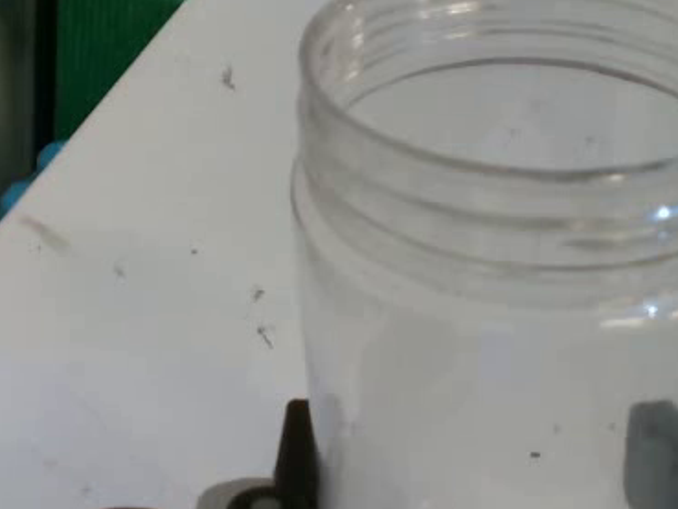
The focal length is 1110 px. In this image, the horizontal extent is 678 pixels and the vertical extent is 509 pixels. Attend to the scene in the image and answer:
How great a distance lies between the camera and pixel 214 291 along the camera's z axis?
36.4 cm

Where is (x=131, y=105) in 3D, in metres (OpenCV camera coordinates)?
(-0.082, -0.059, 0.435)

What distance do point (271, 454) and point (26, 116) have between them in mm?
655

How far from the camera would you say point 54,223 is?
373 mm

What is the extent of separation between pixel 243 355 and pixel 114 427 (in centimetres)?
5.0

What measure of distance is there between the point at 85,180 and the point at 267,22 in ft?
0.49

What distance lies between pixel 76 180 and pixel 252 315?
87 mm

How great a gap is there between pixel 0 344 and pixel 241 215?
105 mm

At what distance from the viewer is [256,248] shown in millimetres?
385

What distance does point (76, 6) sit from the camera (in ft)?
2.34

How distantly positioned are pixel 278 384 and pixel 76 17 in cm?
45.3

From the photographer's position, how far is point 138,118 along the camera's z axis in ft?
1.41

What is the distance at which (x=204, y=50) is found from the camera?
477mm

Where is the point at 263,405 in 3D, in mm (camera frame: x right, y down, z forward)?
(-22, 45, 331)

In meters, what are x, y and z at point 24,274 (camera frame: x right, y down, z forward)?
(-0.100, 0.006, 0.351)

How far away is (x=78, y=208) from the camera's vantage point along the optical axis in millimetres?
381

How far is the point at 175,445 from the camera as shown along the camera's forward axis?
312 millimetres

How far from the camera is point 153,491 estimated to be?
298 millimetres
